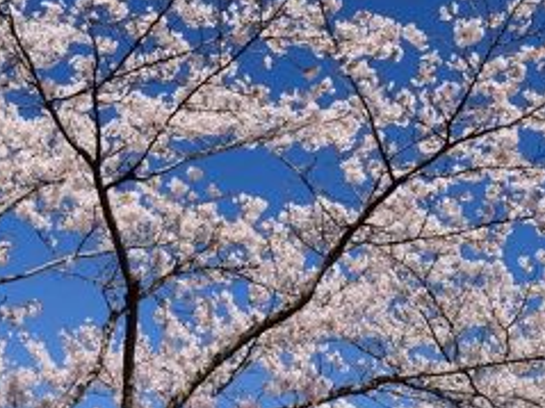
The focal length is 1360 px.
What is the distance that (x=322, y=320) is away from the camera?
32.3 feet

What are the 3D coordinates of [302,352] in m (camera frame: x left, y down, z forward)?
(-0.21, 1.03, 9.62)

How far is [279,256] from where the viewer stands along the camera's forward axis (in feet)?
32.6

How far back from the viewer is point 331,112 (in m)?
8.46

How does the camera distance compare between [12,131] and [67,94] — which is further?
[12,131]

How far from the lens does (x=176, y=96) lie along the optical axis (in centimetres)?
835

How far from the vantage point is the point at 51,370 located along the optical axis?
1084cm

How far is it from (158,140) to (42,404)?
2.25 meters

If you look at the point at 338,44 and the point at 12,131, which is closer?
the point at 338,44

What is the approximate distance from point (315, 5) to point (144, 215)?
8.89 feet

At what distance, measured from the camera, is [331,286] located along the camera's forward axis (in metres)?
10.1

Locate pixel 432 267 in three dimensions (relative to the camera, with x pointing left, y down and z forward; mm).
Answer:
(-1210, 484, 10326)

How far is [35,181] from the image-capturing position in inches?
381

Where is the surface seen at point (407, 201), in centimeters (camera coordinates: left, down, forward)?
(-89, -1, 904)

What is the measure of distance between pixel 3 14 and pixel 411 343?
4936mm

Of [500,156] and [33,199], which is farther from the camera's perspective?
[33,199]

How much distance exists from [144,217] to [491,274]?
8.94 feet

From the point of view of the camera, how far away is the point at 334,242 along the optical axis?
8053 millimetres

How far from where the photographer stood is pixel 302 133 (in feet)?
28.0

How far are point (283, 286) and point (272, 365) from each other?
0.65m

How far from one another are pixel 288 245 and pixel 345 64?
2.65m
